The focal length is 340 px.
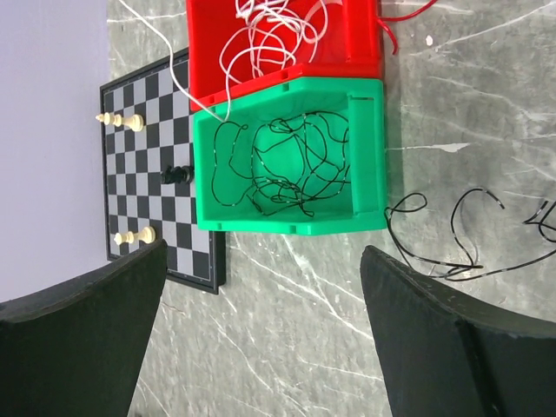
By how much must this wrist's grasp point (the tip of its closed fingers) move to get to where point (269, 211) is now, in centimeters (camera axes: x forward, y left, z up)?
(23.5, 0.2, 1.7)

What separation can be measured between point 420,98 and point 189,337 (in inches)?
17.44

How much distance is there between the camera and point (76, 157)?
0.596 meters

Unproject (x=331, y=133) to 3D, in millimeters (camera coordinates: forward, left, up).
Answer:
(326, -52, 74)

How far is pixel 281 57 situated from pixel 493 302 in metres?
0.301

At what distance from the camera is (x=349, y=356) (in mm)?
336

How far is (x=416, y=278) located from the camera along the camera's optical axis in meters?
0.102

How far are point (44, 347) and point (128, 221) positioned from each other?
0.537 m

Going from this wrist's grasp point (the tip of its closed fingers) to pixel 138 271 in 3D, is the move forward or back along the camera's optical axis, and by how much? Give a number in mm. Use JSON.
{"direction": "back", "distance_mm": 31}

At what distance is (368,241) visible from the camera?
315mm

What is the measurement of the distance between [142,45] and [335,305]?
0.499m

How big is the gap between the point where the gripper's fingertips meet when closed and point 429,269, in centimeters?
19.0

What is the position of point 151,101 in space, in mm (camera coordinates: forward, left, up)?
(499, 185, 161)

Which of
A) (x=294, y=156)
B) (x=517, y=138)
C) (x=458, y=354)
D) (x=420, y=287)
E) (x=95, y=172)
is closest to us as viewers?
(x=458, y=354)

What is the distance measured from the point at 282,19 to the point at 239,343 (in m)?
0.384

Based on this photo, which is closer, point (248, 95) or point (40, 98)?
point (248, 95)

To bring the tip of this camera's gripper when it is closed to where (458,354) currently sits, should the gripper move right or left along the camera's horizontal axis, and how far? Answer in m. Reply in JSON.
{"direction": "right", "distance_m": 0.043}

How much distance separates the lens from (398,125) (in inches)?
11.44

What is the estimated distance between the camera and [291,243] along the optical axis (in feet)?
1.226

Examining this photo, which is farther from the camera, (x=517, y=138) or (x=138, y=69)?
(x=138, y=69)

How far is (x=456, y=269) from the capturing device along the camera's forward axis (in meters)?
0.268

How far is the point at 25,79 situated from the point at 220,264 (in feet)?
1.446

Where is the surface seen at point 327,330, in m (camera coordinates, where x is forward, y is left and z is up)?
(0.350, -0.053, -0.124)

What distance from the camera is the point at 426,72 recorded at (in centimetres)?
27.2

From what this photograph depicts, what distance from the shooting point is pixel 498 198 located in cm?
24.7

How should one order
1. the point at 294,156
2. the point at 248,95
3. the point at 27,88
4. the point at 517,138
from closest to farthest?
the point at 517,138, the point at 248,95, the point at 294,156, the point at 27,88
